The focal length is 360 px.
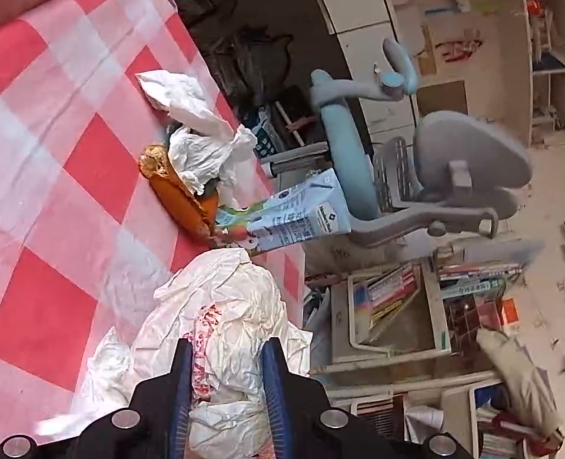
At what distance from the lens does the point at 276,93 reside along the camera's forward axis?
159.4cm

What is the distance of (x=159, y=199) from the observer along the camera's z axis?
0.26 meters

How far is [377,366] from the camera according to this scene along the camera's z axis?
950mm

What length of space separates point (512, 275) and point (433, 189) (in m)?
0.46

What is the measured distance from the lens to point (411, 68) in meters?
0.71

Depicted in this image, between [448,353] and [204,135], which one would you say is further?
[448,353]

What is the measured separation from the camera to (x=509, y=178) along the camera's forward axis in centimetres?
74.3

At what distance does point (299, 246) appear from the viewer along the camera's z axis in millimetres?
593

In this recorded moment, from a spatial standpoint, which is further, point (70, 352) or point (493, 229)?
point (493, 229)

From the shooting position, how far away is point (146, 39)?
0.28 metres

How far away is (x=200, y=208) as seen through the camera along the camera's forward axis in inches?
10.69

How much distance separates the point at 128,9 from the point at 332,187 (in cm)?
23.3

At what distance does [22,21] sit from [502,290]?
49.14 inches

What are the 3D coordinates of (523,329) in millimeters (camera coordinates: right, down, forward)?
(800, 295, 959)

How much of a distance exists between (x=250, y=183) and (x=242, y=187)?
28mm

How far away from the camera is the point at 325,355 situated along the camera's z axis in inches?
42.41

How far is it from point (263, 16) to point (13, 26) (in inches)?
59.32

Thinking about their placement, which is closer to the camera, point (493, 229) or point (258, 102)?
point (493, 229)

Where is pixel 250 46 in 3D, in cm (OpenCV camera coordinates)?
(-10.7, -76.1, 136.7)

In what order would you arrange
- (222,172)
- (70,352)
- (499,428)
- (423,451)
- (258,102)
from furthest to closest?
(258,102)
(499,428)
(222,172)
(70,352)
(423,451)

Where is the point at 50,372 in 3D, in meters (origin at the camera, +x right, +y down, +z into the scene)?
(-0.107, 0.066, 0.135)

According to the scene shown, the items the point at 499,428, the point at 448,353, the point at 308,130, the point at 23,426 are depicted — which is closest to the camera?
the point at 23,426

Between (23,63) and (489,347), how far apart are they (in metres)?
1.04
